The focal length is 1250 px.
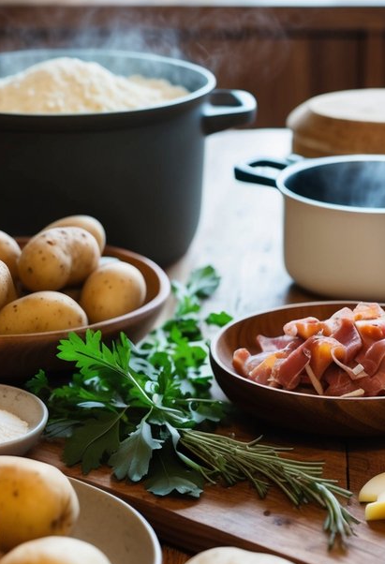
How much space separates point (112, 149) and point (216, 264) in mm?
225

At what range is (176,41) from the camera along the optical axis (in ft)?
9.45

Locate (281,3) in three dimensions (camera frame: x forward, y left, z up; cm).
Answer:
(282, -20, 64)

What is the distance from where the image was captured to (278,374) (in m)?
1.01

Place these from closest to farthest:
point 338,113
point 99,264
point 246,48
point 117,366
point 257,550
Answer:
point 257,550, point 117,366, point 99,264, point 338,113, point 246,48

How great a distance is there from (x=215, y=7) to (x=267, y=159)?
1458 millimetres

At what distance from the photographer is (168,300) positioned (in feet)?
4.46

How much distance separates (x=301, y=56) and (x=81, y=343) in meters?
1.94

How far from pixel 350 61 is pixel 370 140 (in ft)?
4.27

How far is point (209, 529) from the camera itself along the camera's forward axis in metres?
0.89

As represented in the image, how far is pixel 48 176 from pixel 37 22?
1.65 m

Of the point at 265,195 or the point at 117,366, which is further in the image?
the point at 265,195

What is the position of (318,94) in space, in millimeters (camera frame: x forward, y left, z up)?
(2895, -295, 439)

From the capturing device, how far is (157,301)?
1.18 metres

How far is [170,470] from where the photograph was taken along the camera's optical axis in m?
0.96

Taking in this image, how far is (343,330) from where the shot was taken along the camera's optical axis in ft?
3.39

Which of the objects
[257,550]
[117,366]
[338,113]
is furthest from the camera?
[338,113]

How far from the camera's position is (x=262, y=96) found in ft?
9.46

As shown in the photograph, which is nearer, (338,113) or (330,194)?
(330,194)

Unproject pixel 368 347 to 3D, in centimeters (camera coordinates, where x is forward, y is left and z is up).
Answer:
(102, -14, -5)

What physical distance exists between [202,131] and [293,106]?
148 centimetres

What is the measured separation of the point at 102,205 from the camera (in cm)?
136

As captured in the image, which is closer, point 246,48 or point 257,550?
point 257,550
